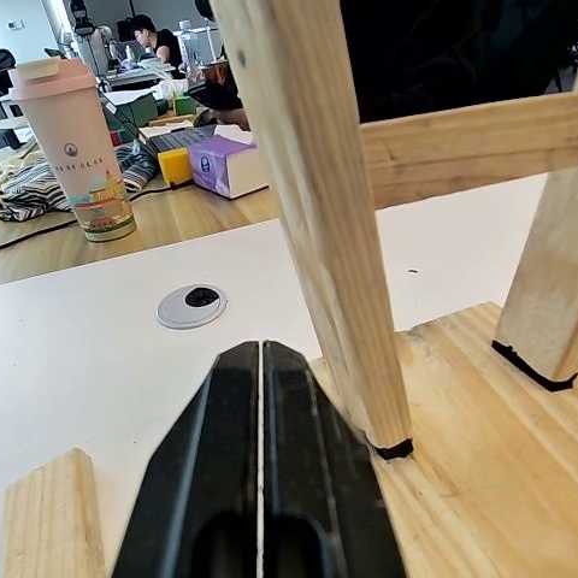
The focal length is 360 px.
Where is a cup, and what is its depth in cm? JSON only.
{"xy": [77, 143], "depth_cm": 39.7}
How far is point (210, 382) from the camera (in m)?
0.07
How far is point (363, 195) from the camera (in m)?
0.10
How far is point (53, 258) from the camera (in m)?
0.43
